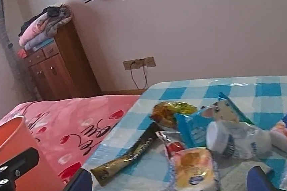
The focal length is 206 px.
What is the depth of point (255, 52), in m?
1.342
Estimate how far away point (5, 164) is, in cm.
12.8
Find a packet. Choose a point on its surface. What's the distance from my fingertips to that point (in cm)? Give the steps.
Where the fingertips would meet: at (173, 171), depth ≈ 12.9 cm
Packet: at (193, 174), depth ≈ 24.6 cm
Ahead = object depth - fingertip depth = 24.6 - 12.9 = 11.7 cm
Right of the fingertips ≈ 2.6 cm
Down from the fingertips ≈ 3.7 cm
Total distance = √(ahead² + right² + down²) = √(11.7² + 2.6² + 3.7²) = 12.5 cm
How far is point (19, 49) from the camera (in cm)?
200.5
